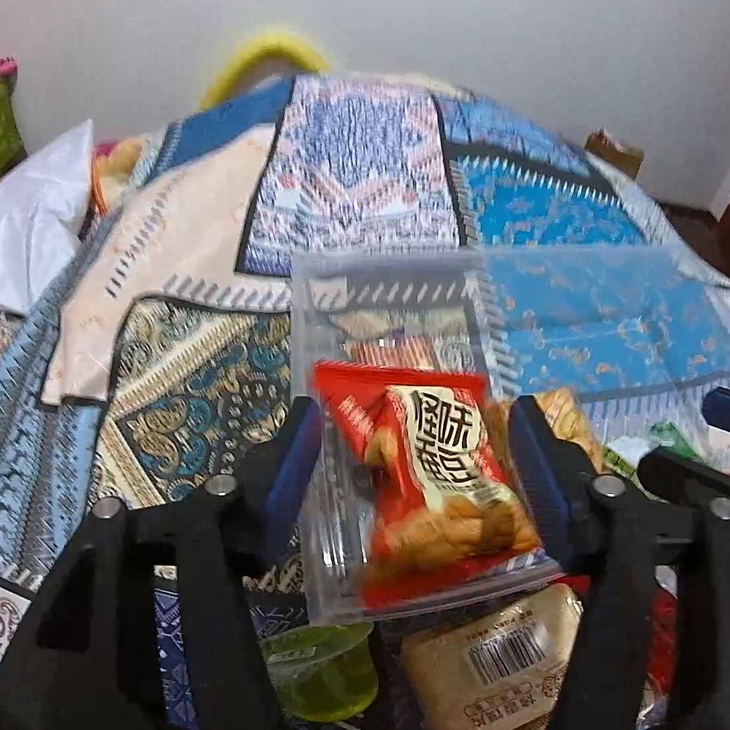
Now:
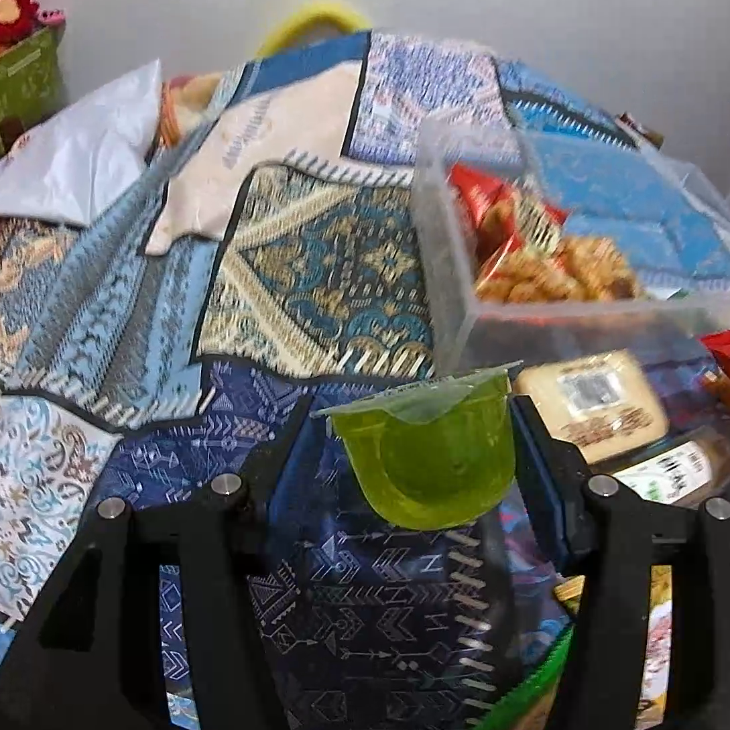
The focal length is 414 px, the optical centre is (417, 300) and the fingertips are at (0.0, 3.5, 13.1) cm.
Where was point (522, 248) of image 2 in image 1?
[413, 507]
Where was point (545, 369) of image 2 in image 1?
[446, 638]
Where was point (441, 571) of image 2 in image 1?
out of view
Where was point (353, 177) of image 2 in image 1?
[248, 301]
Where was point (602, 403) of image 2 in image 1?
[522, 667]
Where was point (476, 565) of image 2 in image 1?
out of view
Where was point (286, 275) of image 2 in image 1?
[169, 451]
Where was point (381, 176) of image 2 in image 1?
[283, 296]
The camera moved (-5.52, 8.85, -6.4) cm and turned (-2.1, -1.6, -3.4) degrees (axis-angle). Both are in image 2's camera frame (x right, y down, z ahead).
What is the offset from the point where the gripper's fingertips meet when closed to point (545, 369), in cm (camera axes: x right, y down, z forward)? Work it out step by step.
Same point in image 1: (446, 638)
Lens distortion: too large to triangulate
Depth ≈ 18.8 cm
Right of the camera ≈ 6.1 cm
Down from the camera ≈ 3.3 cm
From the fingertips = (right, down, depth) − fingertips = (6.1, 3.3, 18.8) − (0.0, 3.5, 13.1) = (6.1, -0.2, 5.7) cm
Between the fingers? no
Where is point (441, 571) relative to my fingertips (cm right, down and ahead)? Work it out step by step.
Same point in image 1: out of view, so can't triangulate
Depth ≈ 14.7 cm
Right of the camera ≈ 1.0 cm
Down from the camera ≈ 11.4 cm
From the fingertips = (right, down, depth) − fingertips = (1.0, 11.4, 14.7) − (0.0, 3.5, 13.1) = (1.0, 7.9, 1.6) cm
Between the fingers? no
